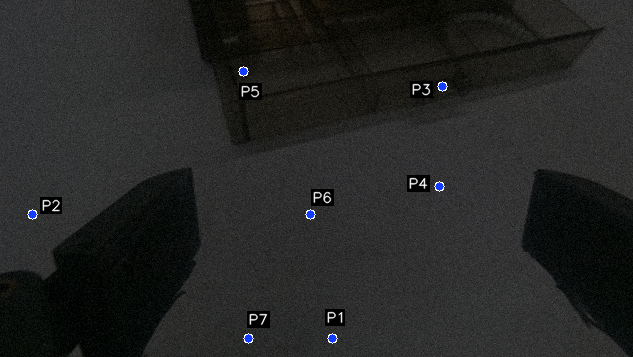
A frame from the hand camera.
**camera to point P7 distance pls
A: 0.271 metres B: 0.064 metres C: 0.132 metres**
C

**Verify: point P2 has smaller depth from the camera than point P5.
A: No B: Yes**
B

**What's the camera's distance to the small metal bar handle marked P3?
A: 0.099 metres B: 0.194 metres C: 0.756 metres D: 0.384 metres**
B

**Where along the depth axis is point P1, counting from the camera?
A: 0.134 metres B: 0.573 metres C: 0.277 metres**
A

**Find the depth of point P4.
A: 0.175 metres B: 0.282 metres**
A

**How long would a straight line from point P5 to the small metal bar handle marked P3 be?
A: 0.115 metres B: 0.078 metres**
A

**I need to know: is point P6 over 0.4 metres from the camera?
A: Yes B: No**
B

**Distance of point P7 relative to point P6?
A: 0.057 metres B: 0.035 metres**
A

